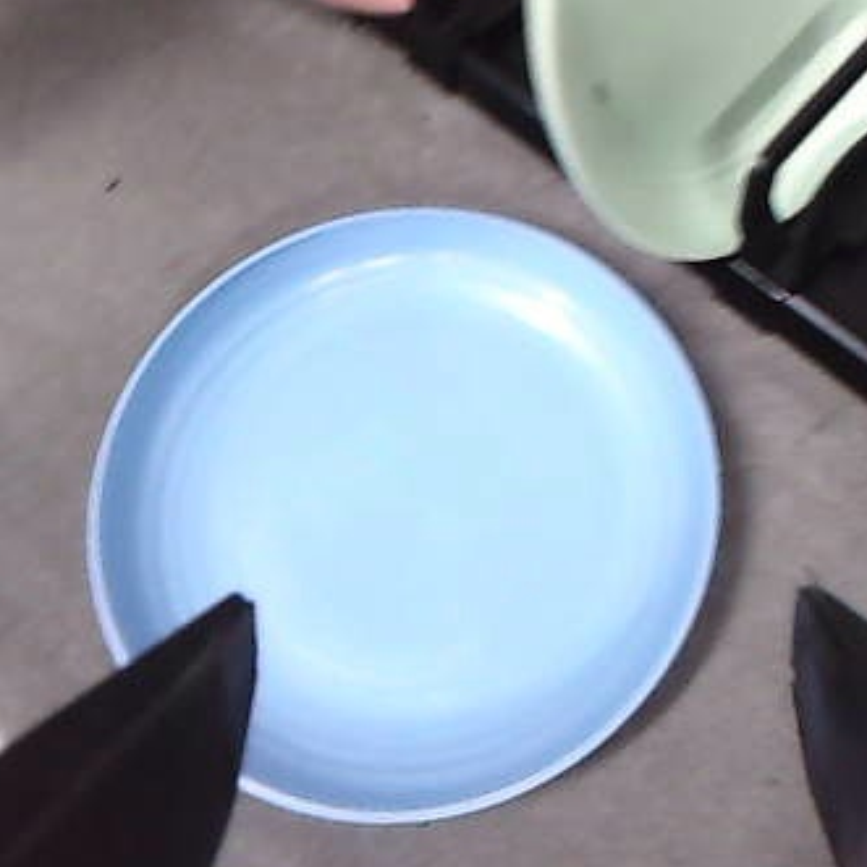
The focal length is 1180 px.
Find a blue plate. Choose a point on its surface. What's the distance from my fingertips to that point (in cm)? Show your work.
Where the fingertips would meet: at (530, 630), depth ≈ 12.3 cm
Blue plate: at (415, 430), depth ≈ 40.5 cm
Ahead = object depth − fingertip depth = 40.5 − 12.3 = 28.2 cm
Right of the fingertips ≈ -3.7 cm
Down from the fingertips ≈ -0.1 cm
Distance = √(ahead² + right² + down²) = √(28.2² + (-3.7)² + (-0.1)²) = 28.4 cm
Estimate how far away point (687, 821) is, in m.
0.361
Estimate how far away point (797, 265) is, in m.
0.402
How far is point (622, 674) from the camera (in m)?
0.360
